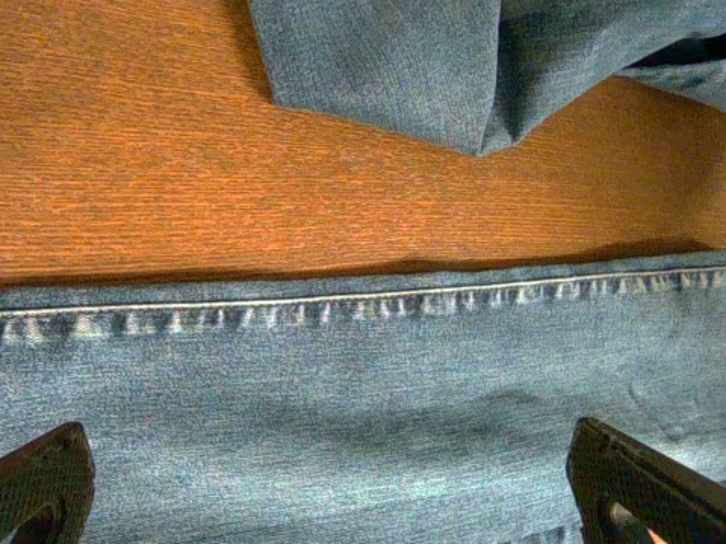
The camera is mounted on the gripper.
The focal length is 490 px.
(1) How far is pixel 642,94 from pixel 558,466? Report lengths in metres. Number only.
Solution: 0.237
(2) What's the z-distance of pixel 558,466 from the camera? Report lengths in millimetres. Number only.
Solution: 252
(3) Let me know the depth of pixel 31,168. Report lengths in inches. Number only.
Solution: 7.1
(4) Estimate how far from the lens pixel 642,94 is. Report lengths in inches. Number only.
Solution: 12.7
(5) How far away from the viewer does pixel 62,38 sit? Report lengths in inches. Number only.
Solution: 7.4
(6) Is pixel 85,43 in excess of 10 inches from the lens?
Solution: no
